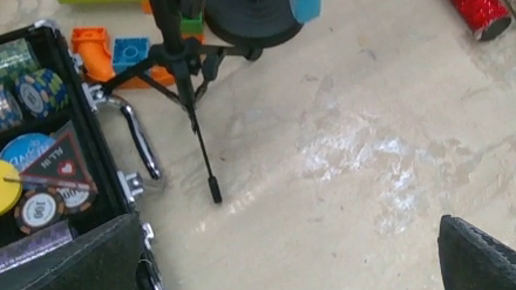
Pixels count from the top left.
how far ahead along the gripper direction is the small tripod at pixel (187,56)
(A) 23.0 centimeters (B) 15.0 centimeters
A
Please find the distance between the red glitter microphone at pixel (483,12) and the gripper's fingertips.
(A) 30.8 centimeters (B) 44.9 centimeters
B
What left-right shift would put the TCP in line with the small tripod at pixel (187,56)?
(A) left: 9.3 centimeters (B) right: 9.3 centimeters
A
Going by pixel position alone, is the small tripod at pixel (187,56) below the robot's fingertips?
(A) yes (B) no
B
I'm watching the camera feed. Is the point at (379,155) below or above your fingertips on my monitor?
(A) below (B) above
B
